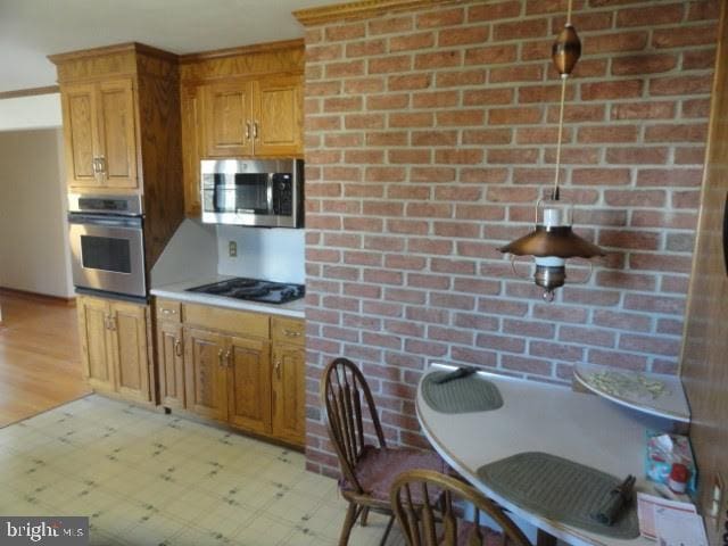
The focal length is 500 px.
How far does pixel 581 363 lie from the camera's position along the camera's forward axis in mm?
1848

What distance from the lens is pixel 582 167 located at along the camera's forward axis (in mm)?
1781

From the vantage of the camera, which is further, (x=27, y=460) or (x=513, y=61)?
(x=27, y=460)

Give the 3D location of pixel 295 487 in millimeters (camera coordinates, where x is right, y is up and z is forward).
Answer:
(-341, -1064, 2457)

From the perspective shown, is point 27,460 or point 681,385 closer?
point 681,385

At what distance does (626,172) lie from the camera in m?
1.73

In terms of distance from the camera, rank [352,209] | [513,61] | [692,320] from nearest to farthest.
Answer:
[692,320], [513,61], [352,209]

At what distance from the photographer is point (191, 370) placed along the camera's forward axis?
9.70 ft

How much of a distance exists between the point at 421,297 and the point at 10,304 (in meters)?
5.72

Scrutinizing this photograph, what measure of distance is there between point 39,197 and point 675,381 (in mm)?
6485

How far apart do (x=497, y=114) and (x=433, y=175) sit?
0.33m

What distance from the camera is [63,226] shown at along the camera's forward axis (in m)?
5.62

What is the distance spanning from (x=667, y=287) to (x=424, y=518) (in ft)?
3.86

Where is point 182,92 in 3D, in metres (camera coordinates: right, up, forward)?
(-1.11, 1.10, 3.02)

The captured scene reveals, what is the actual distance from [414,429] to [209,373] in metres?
1.32

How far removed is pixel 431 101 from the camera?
1994mm

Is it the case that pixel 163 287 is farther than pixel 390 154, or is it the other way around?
pixel 163 287

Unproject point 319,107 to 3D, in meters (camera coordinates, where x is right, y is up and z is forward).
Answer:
(-0.20, 0.75, 2.24)

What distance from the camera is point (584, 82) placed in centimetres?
175

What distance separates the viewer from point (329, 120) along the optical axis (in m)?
2.23

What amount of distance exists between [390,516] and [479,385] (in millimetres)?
759

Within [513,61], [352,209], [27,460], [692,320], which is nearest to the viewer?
[692,320]

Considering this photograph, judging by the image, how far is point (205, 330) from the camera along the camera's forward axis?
286 cm
